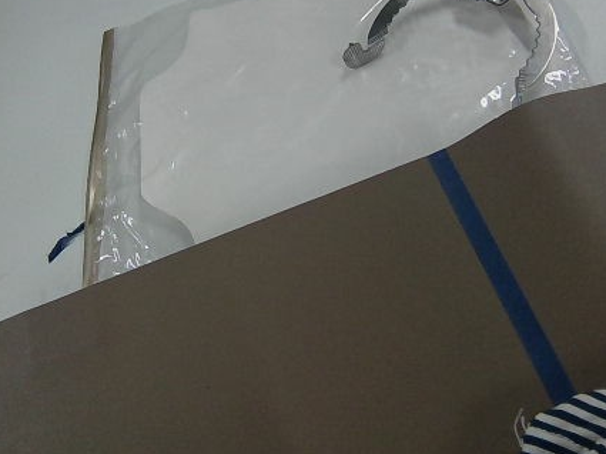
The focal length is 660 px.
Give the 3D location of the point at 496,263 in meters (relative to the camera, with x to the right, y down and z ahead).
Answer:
(0.087, 0.016, 0.304)

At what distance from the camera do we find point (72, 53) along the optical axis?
60.2 centimetres

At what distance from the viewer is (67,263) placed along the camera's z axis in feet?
1.62

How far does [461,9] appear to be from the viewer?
509 mm

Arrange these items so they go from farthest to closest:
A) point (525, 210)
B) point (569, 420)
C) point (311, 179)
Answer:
point (311, 179)
point (525, 210)
point (569, 420)

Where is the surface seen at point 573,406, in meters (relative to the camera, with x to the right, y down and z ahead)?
(0.102, 0.068, 0.259)

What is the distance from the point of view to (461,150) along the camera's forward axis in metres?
0.33

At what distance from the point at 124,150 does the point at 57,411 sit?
24.9 centimetres

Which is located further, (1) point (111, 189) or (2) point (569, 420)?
(1) point (111, 189)

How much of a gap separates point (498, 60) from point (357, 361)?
0.28 meters

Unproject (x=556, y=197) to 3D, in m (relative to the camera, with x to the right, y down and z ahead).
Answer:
(0.117, -0.014, 0.311)

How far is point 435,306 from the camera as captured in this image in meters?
0.30

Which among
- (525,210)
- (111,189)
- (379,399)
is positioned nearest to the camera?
(379,399)

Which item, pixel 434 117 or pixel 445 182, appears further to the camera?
pixel 434 117

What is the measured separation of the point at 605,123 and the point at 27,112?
47.2 centimetres

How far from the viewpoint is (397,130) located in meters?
0.47

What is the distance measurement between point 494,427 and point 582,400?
3.6 cm

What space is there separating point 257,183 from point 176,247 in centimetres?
7.3

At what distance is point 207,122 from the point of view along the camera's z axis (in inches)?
20.29

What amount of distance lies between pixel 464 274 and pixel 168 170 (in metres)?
0.27

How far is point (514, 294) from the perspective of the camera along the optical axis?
0.971 feet

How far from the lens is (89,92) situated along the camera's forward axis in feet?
1.88
